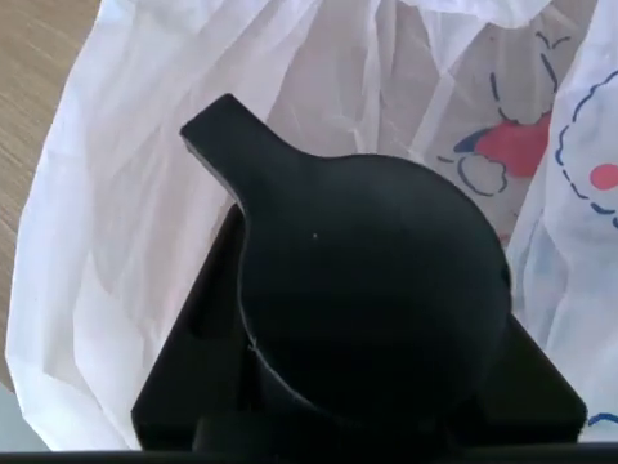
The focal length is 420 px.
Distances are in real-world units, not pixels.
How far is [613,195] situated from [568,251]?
0.029 m

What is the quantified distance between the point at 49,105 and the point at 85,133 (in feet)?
0.479

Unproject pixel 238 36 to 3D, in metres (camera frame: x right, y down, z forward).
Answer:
(-0.036, -0.100, 0.212)

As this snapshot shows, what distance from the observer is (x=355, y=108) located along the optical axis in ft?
0.775

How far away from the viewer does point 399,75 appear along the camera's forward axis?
0.239 m

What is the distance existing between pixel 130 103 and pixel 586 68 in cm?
20.0

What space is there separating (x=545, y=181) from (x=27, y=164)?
0.298 m

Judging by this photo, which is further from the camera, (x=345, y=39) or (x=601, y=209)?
(x=345, y=39)

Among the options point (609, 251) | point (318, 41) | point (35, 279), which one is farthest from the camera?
point (318, 41)

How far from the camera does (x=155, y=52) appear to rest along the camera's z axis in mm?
187

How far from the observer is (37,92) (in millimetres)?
270

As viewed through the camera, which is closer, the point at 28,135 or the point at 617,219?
the point at 617,219

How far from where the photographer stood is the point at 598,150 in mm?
183

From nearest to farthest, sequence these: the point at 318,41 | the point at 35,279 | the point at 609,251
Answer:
the point at 35,279, the point at 609,251, the point at 318,41

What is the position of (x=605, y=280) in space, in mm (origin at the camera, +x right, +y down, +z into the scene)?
(114, 19, 166)

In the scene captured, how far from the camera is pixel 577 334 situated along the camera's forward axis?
16.0cm

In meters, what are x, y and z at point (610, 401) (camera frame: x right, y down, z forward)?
(0.099, 0.056, 0.142)

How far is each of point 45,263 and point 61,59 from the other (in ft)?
0.652

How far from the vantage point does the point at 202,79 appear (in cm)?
20.7

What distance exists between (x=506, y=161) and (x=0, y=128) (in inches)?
12.30

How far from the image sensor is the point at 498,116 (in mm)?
228

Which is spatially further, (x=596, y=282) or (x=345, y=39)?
(x=345, y=39)

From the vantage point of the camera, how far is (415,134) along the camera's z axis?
232 mm
